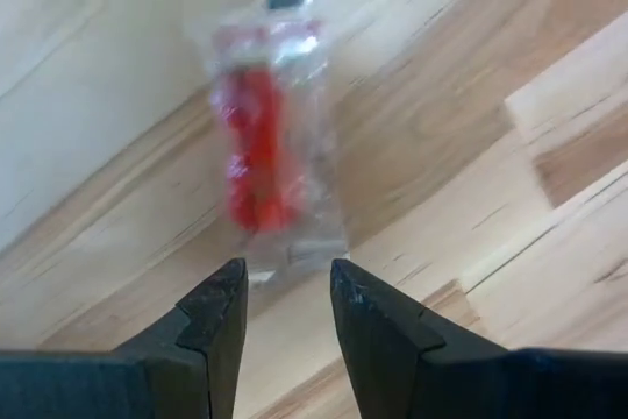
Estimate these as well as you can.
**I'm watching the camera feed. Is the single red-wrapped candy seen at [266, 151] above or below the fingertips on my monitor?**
above

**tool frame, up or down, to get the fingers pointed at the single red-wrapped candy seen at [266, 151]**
up

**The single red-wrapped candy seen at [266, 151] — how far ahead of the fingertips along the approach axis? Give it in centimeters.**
1.1 centimeters

